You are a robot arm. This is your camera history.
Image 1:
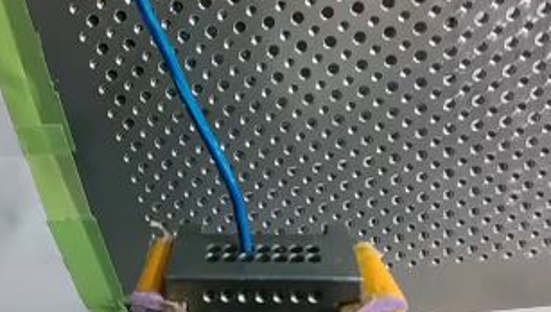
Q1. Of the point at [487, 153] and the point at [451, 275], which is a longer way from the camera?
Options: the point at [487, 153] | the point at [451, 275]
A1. the point at [451, 275]

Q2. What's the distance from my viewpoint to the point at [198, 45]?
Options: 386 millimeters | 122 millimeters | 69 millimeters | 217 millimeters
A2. 386 millimeters

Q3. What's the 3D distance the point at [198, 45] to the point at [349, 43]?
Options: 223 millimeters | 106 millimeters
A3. 106 millimeters

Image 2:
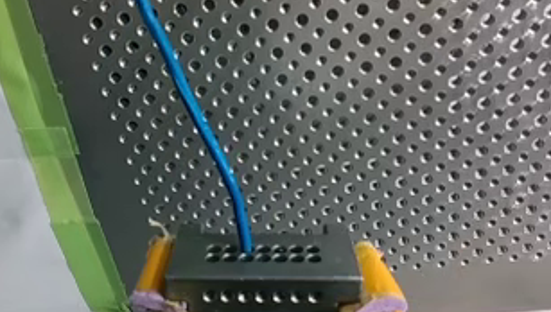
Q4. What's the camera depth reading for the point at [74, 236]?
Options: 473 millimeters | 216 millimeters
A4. 473 millimeters

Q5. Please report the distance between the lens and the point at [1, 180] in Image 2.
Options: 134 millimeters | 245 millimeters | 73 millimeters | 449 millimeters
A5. 449 millimeters

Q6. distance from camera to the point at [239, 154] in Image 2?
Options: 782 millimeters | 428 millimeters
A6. 428 millimeters

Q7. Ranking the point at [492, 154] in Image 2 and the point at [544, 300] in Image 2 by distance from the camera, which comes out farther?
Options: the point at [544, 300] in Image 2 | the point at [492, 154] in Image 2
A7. the point at [544, 300] in Image 2

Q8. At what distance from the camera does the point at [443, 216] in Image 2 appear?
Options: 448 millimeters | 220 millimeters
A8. 448 millimeters

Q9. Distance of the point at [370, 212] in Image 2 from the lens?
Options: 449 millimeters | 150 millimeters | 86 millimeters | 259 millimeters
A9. 449 millimeters

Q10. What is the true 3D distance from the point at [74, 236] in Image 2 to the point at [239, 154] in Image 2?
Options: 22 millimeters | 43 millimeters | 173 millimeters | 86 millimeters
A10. 173 millimeters

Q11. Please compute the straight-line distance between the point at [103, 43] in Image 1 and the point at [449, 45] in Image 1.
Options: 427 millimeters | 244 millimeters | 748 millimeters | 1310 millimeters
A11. 244 millimeters

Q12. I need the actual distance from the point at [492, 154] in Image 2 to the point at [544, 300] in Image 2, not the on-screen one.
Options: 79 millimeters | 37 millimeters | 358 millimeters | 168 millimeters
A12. 168 millimeters

